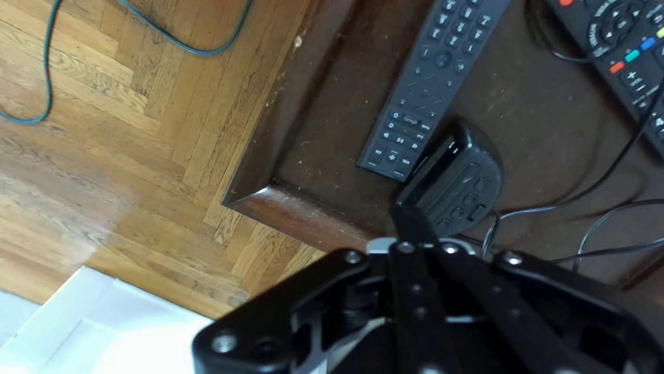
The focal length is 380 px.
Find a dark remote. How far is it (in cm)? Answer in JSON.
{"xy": [459, 22], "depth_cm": 25.6}
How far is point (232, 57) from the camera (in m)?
0.970
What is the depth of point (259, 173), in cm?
33.2
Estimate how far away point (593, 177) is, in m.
0.336
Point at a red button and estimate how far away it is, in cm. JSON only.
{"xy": [614, 69], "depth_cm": 26.3}
